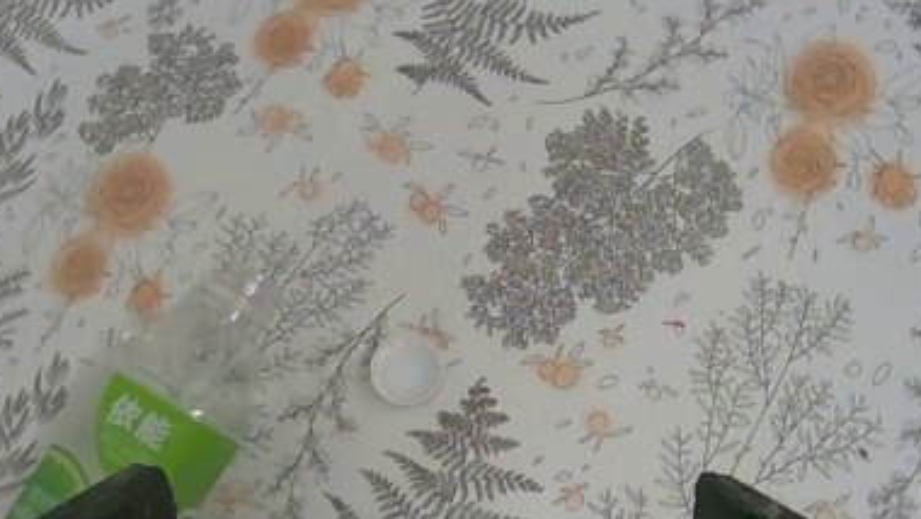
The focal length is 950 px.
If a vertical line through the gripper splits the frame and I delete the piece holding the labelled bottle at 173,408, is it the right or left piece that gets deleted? left
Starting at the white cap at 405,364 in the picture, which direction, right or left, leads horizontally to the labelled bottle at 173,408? left
